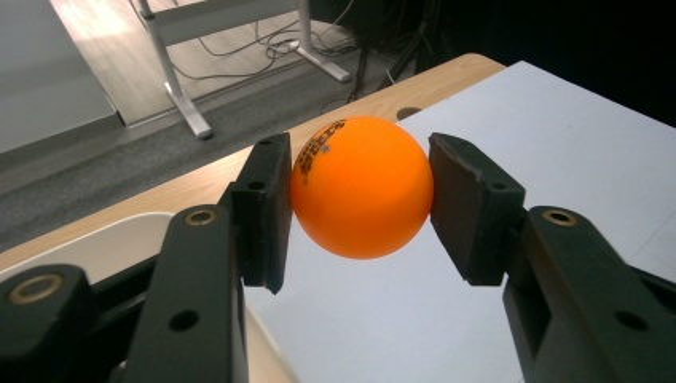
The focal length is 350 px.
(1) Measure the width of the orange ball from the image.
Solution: around 44 millimetres
